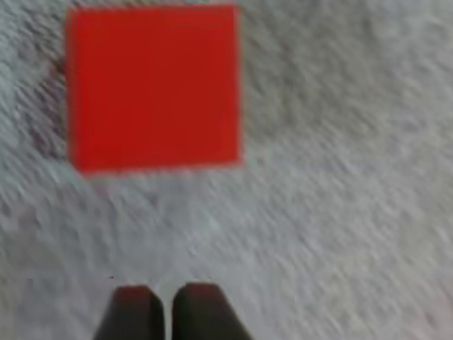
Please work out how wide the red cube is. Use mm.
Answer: Something like 37 mm.
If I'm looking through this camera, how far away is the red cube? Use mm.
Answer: Roughly 199 mm from the viewpoint.
